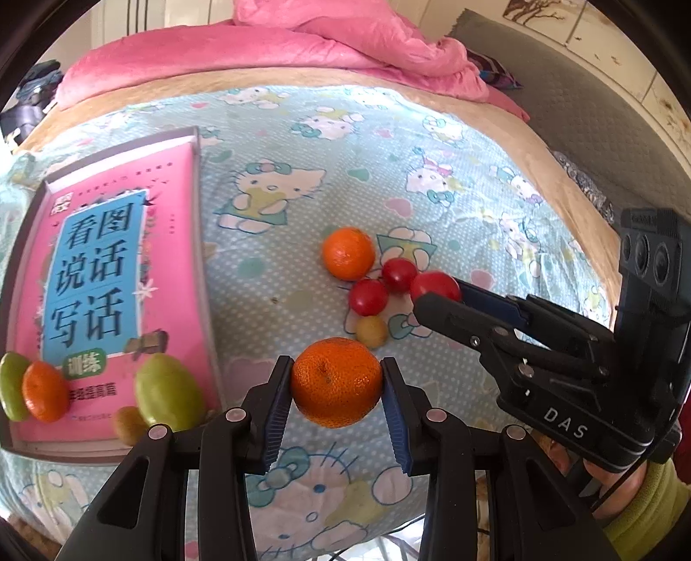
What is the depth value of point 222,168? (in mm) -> 251 millimetres
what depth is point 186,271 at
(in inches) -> 7.0 inches
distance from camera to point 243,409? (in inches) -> 3.0 inches
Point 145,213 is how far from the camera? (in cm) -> 19.1 centimetres
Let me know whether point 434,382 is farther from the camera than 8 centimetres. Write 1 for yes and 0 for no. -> 1
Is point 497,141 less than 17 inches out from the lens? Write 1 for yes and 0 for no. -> 0
